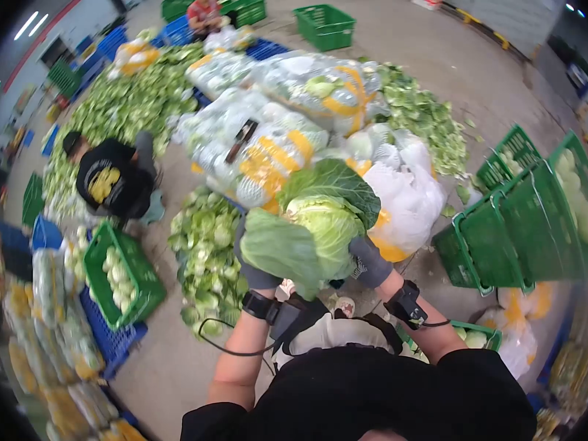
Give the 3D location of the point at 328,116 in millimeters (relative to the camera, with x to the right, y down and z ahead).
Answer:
(163, -495, 988)

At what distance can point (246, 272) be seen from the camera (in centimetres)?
32.1

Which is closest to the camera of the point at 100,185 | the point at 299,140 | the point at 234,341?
the point at 234,341

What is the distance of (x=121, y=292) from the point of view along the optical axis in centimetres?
121.6

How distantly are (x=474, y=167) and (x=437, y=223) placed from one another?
0.753m

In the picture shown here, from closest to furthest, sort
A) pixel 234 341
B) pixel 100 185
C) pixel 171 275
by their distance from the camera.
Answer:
pixel 234 341
pixel 100 185
pixel 171 275

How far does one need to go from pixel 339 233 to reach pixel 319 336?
25.5 centimetres

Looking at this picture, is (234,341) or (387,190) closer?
(234,341)

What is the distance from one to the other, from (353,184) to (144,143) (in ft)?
5.020

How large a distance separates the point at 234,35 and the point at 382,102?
1.818 metres

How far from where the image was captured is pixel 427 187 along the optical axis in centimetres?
90.0

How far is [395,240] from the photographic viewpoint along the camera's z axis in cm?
80.3

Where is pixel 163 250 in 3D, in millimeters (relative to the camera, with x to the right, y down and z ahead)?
(-983, 228, 1482)

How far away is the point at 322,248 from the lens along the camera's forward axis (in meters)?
0.281

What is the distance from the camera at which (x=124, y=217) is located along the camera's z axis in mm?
1359

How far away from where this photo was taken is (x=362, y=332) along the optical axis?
15.56 inches

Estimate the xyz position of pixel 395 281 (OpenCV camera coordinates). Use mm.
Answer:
(165, 101, 334)

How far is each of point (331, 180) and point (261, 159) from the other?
1.828ft

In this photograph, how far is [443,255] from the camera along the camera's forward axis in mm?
1221

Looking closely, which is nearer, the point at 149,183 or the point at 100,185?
the point at 100,185

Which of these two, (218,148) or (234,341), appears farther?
(218,148)

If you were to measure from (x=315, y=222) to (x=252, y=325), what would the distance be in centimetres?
18.6

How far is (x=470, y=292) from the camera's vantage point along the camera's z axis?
1173 millimetres
